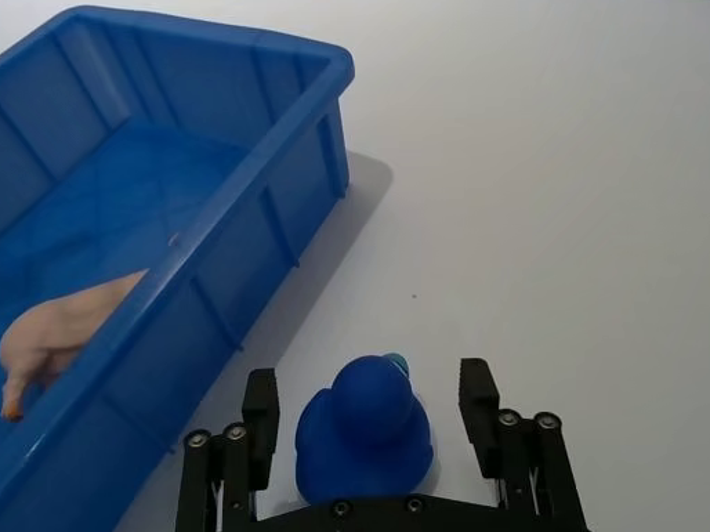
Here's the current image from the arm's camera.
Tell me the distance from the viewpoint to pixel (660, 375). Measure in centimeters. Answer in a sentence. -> From where the picture was taken, pixel (660, 375) is about 20.4 centimeters away.
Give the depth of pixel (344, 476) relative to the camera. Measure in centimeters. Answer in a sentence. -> Measured from the camera, pixel (344, 476) is 17.1 centimeters away.
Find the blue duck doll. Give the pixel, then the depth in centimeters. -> (362, 427), 16.5 centimeters
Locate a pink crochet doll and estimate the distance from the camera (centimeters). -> There isn't a pink crochet doll in this view.
